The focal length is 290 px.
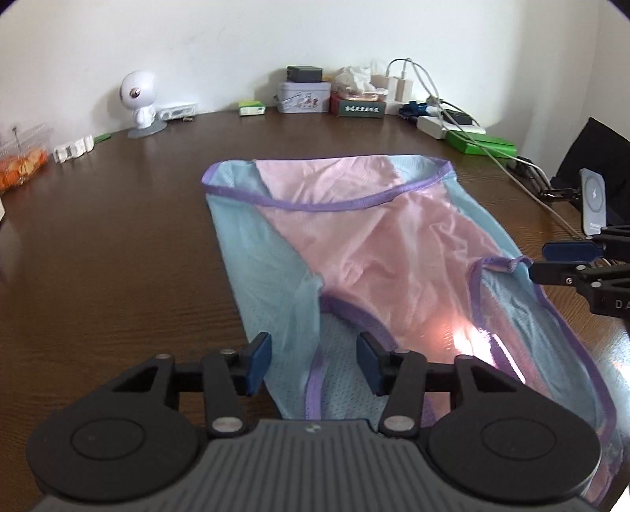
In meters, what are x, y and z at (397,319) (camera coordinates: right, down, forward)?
(0.055, 0.035, 0.189)

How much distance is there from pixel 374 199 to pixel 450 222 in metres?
0.08

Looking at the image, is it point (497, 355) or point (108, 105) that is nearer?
point (497, 355)

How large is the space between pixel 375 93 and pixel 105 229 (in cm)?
54.1

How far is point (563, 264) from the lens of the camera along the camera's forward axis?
16.2 centimetres

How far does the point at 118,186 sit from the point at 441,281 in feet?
1.28

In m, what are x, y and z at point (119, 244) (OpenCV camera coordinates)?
(-0.186, -0.021, 0.235)

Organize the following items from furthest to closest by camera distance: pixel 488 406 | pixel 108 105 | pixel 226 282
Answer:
pixel 108 105, pixel 226 282, pixel 488 406

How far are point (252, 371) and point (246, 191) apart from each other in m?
0.23

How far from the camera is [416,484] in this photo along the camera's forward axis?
0.04 meters

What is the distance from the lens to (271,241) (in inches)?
9.57

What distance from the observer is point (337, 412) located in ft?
0.47

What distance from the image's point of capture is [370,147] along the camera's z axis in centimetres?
41.5

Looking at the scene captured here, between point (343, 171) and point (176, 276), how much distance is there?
0.23m

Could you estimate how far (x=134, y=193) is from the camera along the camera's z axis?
0.984 feet

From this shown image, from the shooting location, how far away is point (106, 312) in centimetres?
18.2

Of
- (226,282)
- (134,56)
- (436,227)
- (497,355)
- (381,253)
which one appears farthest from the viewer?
(134,56)

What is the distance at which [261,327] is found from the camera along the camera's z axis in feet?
0.61

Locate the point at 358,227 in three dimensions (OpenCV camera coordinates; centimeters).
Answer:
(3.8, -3.5, 25.7)

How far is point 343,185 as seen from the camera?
1.035ft

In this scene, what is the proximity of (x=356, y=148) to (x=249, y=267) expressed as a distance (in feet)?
0.92

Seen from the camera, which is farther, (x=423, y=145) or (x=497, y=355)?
(x=423, y=145)

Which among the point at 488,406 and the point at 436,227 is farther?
the point at 436,227
